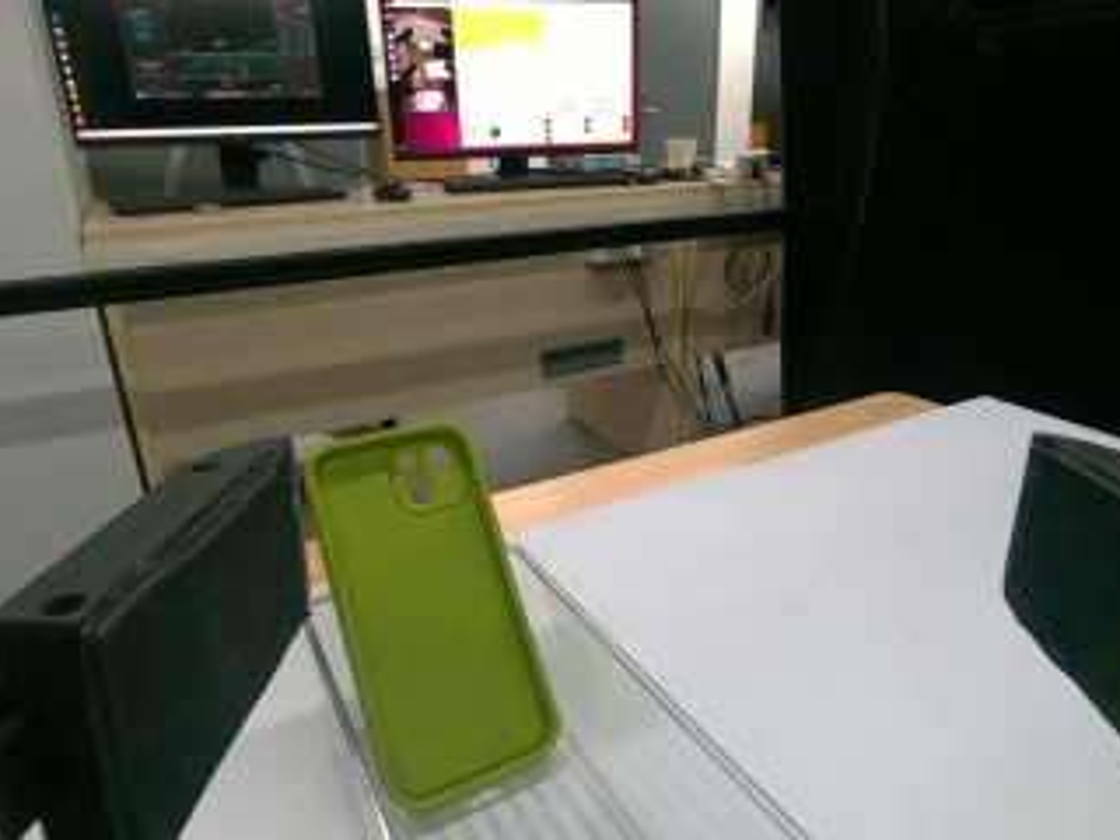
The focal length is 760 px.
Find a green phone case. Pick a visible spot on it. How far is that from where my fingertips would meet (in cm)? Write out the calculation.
Where the fingertips would meet: pixel (642, 463), depth ≈ 11.2 cm
Green phone case: pixel (439, 638), depth ≈ 32.1 cm
Forward = object depth - fingertip depth = 32.1 - 11.2 = 20.9 cm
Right of the fingertips ≈ -6.6 cm
Down from the fingertips ≈ 8.7 cm
Total distance = √(forward² + right² + down²) = √(20.9² + (-6.6)² + 8.7²) = 23.6 cm
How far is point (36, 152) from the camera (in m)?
1.127
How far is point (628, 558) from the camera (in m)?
0.474
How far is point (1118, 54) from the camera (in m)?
1.102
